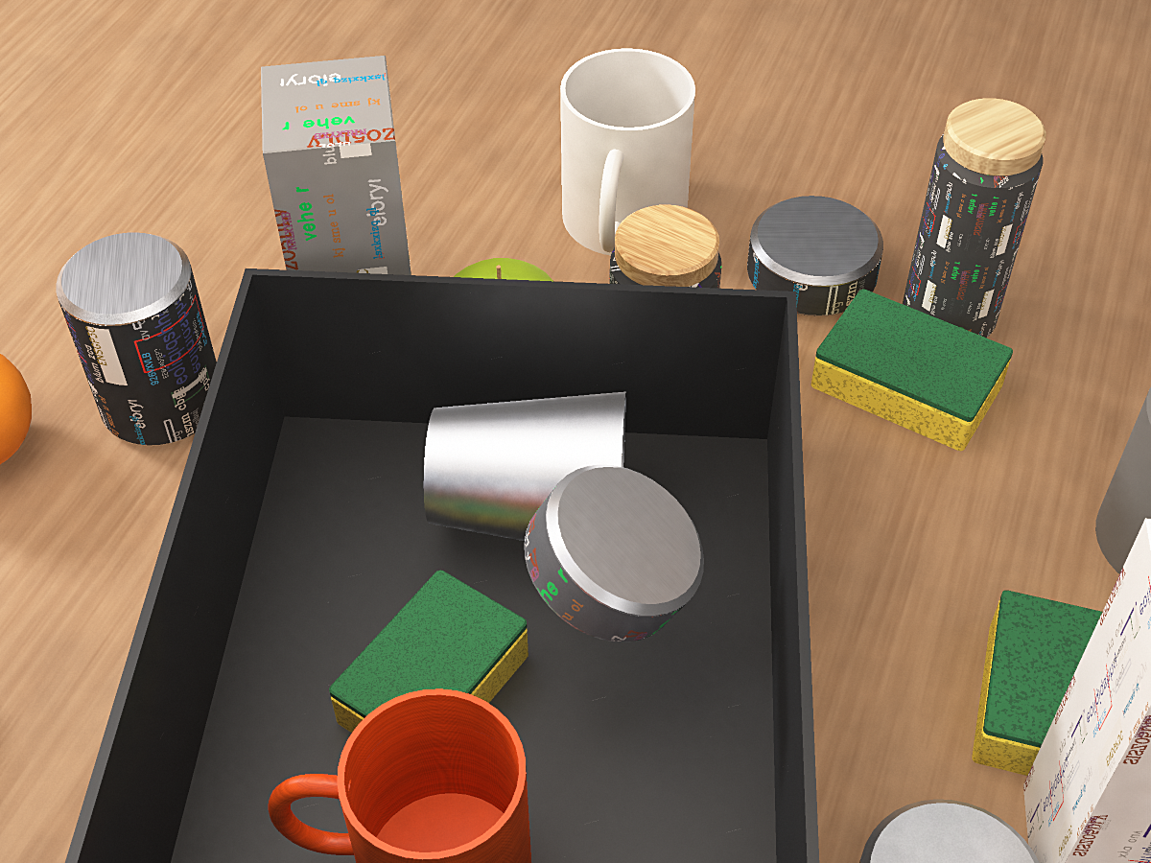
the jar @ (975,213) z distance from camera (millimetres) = 867
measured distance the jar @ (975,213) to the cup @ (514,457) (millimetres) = 304
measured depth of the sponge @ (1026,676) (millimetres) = 758
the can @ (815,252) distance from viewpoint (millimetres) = 962
